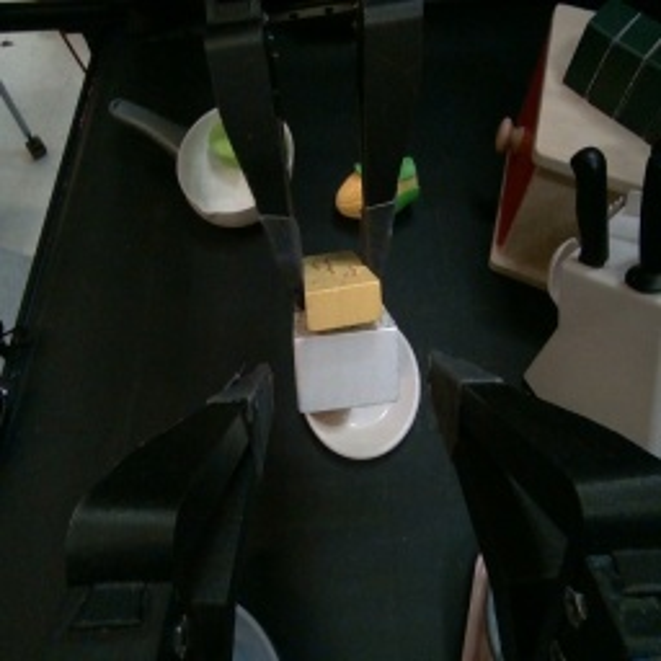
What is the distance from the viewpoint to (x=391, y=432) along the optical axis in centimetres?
31.6

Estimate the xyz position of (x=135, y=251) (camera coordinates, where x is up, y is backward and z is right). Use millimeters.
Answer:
(61, -408, -197)

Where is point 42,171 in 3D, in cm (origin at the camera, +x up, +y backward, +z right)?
(44.9, -150.2, -107.6)

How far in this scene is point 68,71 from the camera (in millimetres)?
1743

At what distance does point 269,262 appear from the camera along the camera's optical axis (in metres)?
0.396

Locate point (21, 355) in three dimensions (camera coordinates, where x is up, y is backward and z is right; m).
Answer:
(-0.016, -0.363, -0.279)

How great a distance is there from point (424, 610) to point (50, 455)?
30.3 centimetres

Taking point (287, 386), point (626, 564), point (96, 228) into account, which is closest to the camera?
point (626, 564)

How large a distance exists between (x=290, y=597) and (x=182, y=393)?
153 mm

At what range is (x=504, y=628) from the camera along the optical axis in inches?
4.04

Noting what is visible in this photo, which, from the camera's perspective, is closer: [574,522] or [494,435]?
[574,522]

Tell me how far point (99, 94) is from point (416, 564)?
55.4cm

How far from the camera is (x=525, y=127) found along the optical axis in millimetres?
351

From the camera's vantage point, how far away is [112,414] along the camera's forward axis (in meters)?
0.337

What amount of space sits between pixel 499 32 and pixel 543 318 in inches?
13.45

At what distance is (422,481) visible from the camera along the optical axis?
0.307 meters

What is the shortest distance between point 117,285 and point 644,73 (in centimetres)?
44.4

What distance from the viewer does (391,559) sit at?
0.940 feet

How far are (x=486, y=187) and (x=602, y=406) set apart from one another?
8.53 inches

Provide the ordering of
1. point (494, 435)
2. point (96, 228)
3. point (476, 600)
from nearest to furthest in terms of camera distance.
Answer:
point (494, 435) < point (476, 600) < point (96, 228)

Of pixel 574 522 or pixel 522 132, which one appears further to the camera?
pixel 522 132

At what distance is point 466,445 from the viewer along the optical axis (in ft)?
0.400
